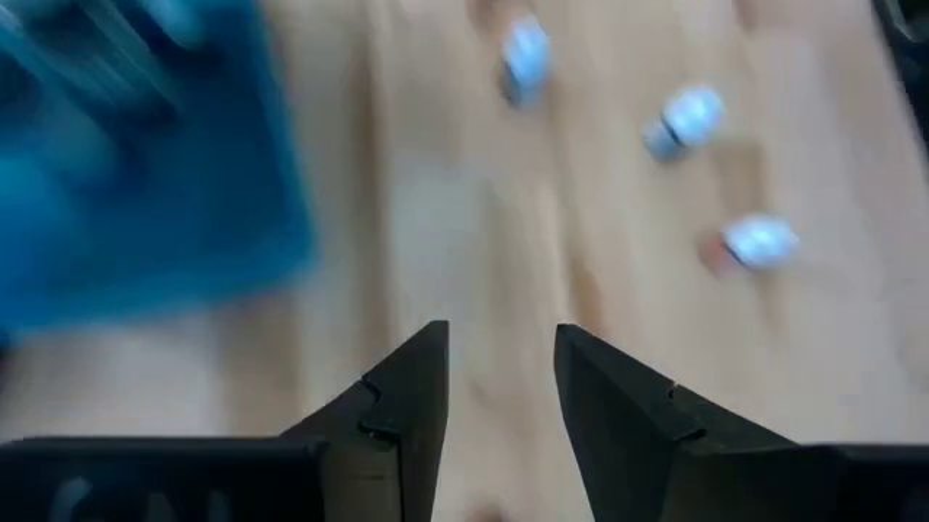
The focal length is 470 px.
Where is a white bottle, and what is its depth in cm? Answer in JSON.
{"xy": [682, 131], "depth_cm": 23.4}
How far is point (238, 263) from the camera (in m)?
0.227
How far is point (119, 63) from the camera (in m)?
0.194
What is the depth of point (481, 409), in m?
0.222
